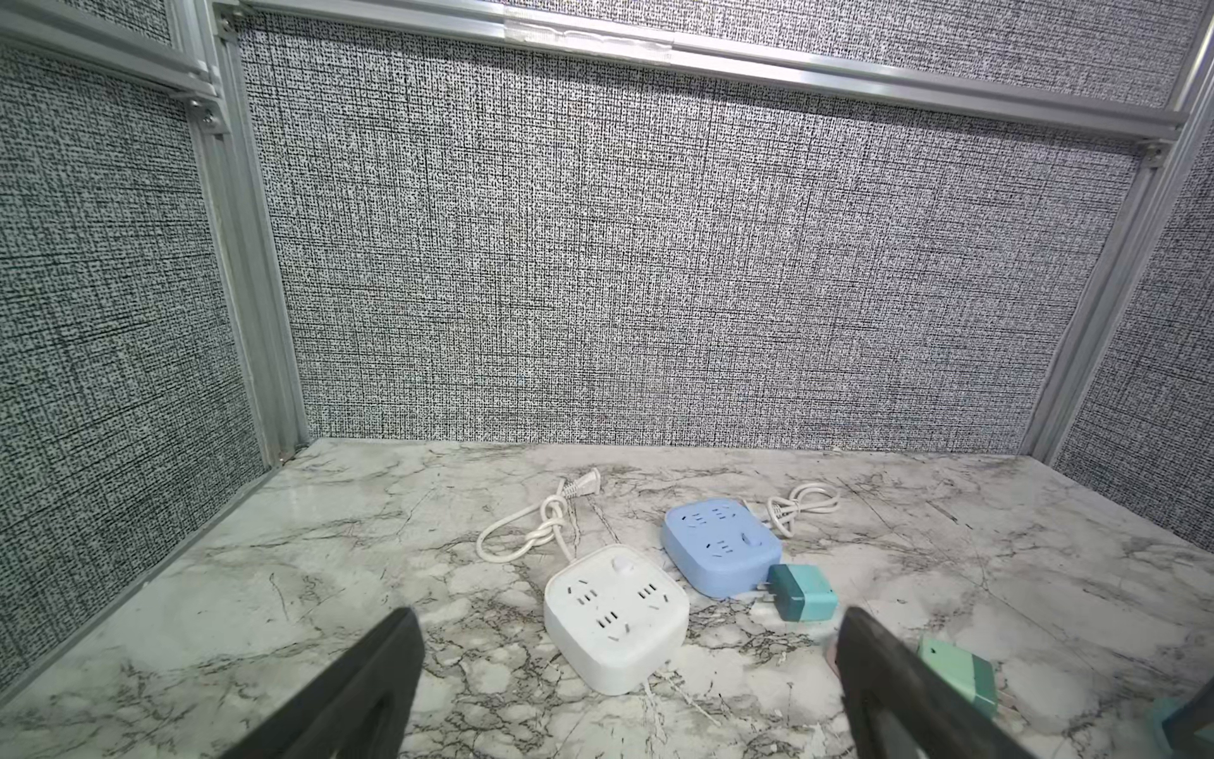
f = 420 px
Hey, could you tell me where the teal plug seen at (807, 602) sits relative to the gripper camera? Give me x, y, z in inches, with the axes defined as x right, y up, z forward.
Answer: [6.0, -6.6, 14.1]
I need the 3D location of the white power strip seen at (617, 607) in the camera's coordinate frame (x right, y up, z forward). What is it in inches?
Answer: [-0.3, -6.2, 13.0]
